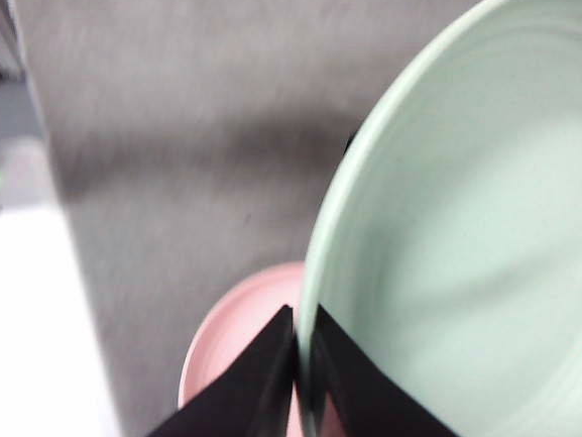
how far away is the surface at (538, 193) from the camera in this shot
0.178 m.
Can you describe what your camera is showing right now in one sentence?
A pale green plate-like object is held up close by a dark gripper, with a round pink item below it on a grey surface.
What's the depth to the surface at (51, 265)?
Roughly 0.405 m.
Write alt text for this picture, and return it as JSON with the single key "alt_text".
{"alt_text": "Close-up of a pale green dish at a dark gripper, above a grey surface with a pink round dish"}
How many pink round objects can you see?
There is one pink round object in view.
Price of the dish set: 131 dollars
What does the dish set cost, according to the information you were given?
The dish set costs 131 dollars.
